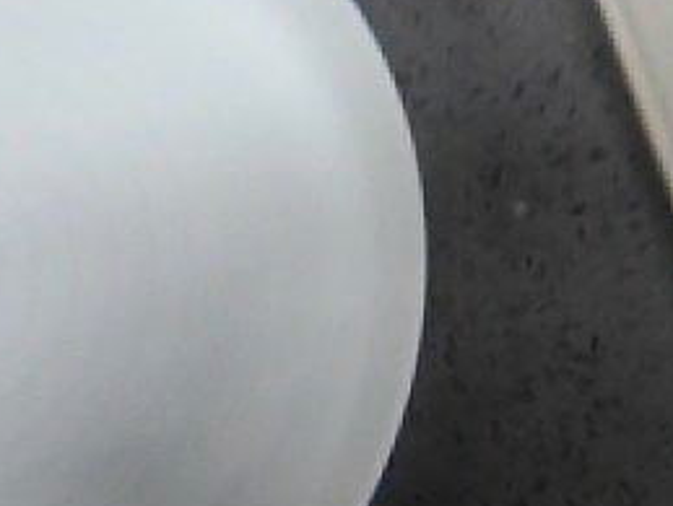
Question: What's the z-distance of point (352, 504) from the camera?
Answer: 208 mm

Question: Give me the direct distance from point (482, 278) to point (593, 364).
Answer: 24 mm

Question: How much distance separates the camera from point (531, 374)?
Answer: 220 mm

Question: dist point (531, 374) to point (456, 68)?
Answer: 57 mm

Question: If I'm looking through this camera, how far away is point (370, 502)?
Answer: 217 mm

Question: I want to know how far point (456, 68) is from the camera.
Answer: 233 mm

